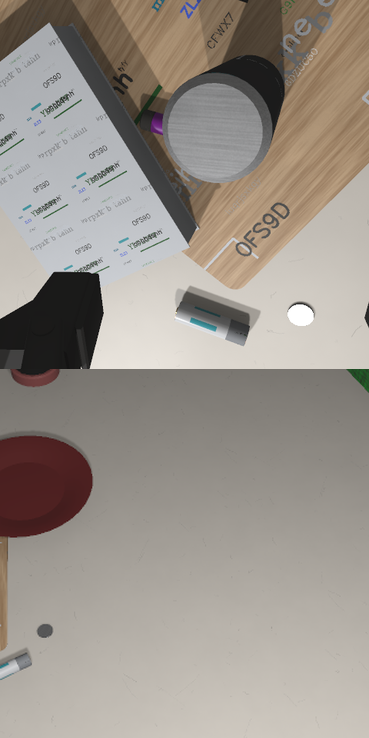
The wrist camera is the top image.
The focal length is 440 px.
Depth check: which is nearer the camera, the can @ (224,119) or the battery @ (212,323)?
the can
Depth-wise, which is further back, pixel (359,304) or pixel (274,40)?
pixel (359,304)
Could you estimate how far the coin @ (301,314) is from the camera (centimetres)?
37.8 centimeters
